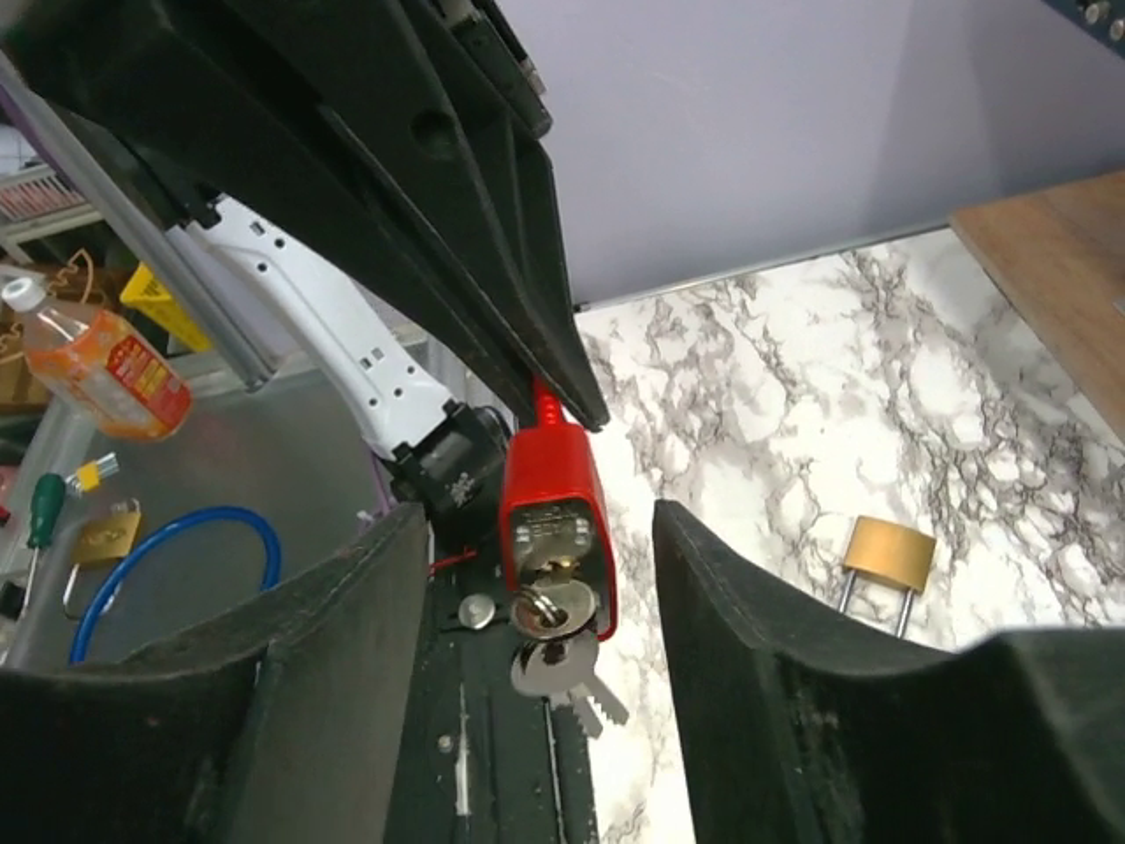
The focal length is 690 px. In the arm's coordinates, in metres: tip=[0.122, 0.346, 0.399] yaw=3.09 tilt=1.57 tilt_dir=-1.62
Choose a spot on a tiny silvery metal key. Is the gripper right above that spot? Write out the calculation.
Tiny silvery metal key: pixel (556, 672)
Going straight down, the gripper lands at: (539, 517)
Error right in the image ≈ 0.007 m
Error up in the image ≈ -0.040 m
Image right, in the arm's axes = (cos(yaw), sin(yaw)) = (cos(3.09), sin(3.09)) = (-0.999, 0.052)
Image up, in the arm's axes = (-sin(yaw), cos(yaw)) = (-0.052, -0.999)
Move = error right × image right + error up × image up = 0.007 × (-0.999, 0.052) + (-0.040) × (-0.052, -0.999) = (-0.005, 0.040) m
Target = tip + move = (0.122, 0.346) + (-0.005, 0.040) = (0.117, 0.386) m
Distance to move = √((-0.005)² + 0.040²) = 0.040 m
Lined up (within 0.02 m)? 0.040 ≥ 0.02, so no
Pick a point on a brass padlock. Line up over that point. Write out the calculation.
Brass padlock: pixel (892, 554)
Going straight down, the gripper lands at: (539, 517)
Error right in the image ≈ 0.181 m
Error up in the image ≈ 0.171 m, ignoring height (the point only appears below the landing spot because of the viewpoint)
Image right, in the arm's axes = (cos(yaw), sin(yaw)) = (cos(3.09), sin(3.09)) = (-0.999, 0.052)
Image up, in the arm's axes = (-sin(yaw), cos(yaw)) = (-0.052, -0.999)
Move = error right × image right + error up × image up = 0.181 × (-0.999, 0.052) + 0.171 × (-0.052, -0.999) = (-0.190, -0.161) m
Target = tip + move = (0.122, 0.346) + (-0.190, -0.161) = (-0.068, 0.185) m
Distance to move = √((-0.190)² + (-0.161)²) = 0.249 m
Lined up before the move (within 0.02 m)? 0.249 ≥ 0.02, so no
